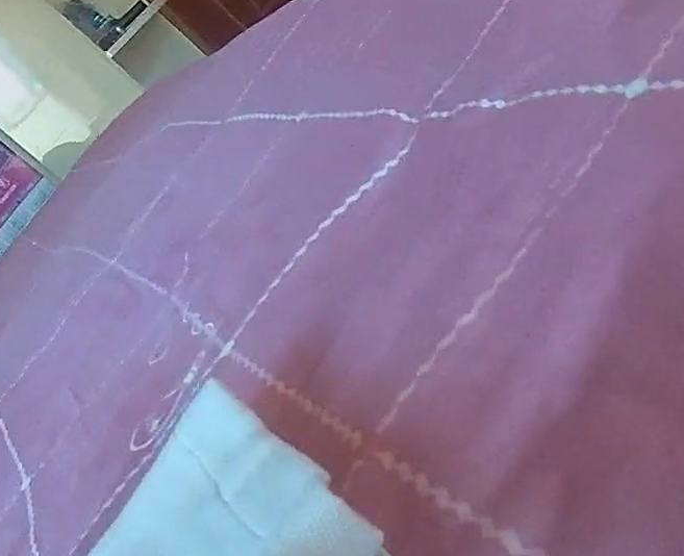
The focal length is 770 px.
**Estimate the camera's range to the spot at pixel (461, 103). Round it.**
14 in

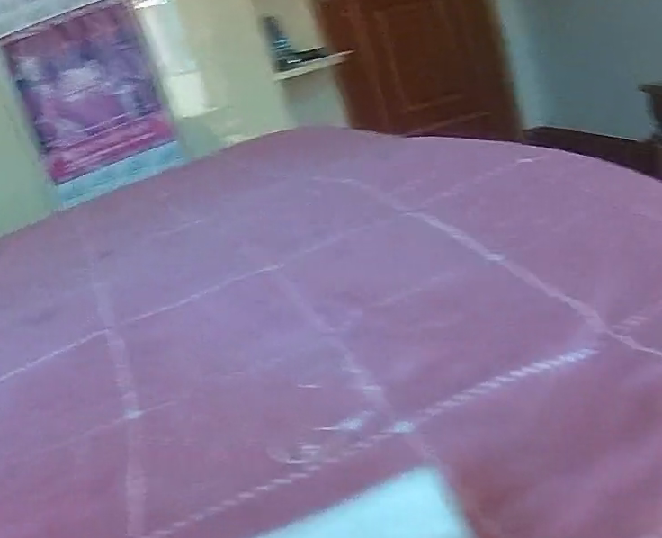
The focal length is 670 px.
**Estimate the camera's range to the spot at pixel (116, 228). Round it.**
35 in

